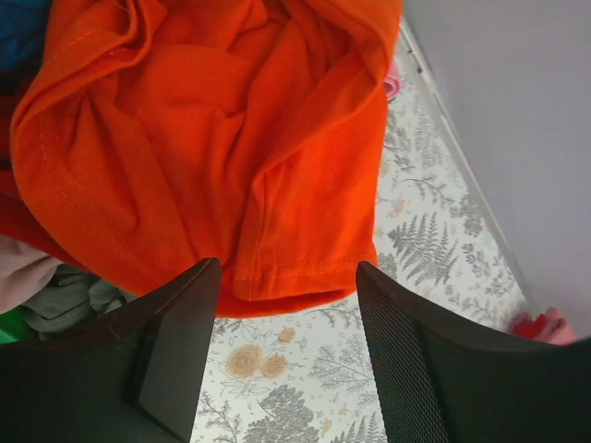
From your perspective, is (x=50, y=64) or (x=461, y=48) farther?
(x=461, y=48)

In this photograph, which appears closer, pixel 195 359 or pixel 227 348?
pixel 195 359

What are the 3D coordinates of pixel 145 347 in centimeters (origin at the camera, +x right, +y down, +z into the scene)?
(-3.0, 2.6, 7.6)

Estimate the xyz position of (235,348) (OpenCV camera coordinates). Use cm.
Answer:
(-5.6, 13.0, 38.1)

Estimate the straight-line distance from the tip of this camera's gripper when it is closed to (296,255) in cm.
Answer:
4.1

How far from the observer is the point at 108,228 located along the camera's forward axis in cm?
15.1

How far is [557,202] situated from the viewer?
0.470 metres

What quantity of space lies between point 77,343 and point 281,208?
124 mm

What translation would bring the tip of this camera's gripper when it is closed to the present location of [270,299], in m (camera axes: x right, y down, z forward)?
(-0.008, 0.021, 0.042)

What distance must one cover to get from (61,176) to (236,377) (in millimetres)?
313

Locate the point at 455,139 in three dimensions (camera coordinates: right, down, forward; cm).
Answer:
(22.6, -11.5, 48.5)

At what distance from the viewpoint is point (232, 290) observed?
0.184 metres

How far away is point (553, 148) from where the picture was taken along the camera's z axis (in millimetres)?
409

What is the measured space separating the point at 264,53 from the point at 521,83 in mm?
322

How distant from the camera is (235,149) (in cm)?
17.1

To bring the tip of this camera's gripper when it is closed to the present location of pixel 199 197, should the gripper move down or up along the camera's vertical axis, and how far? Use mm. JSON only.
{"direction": "up", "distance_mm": 31}

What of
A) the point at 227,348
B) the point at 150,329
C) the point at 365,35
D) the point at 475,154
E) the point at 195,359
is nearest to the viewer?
the point at 150,329

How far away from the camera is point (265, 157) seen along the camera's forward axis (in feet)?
0.581

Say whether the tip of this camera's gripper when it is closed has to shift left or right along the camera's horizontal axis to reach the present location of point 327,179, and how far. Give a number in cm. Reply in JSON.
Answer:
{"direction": "right", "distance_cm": 2.2}

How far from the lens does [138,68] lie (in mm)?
162

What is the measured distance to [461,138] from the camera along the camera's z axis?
19.27 inches

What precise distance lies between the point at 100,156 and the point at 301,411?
40.9cm

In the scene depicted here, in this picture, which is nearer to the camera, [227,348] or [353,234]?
[353,234]

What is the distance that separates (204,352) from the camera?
0.129 meters

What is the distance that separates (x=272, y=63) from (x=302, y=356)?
345 mm

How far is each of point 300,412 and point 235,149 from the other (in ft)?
1.272

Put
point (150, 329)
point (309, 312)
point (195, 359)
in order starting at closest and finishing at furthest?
1. point (150, 329)
2. point (195, 359)
3. point (309, 312)
